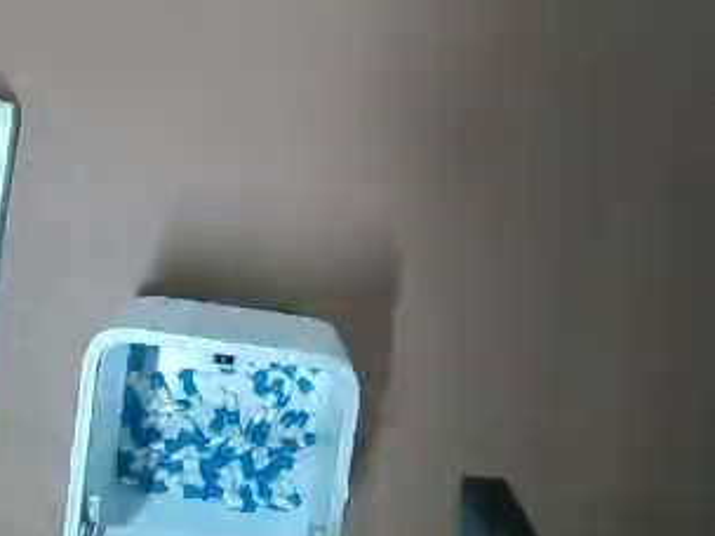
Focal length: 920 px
Estimate depth: the point at (x=412, y=349). I need it in cm. 61.9
Estimate depth: the point at (x=64, y=137). I need it in cm. 57.6
Estimate depth: the point at (x=274, y=238). I need it in cm. 59.9
Estimate depth: the point at (x=196, y=518). I need it in cm. 59.7
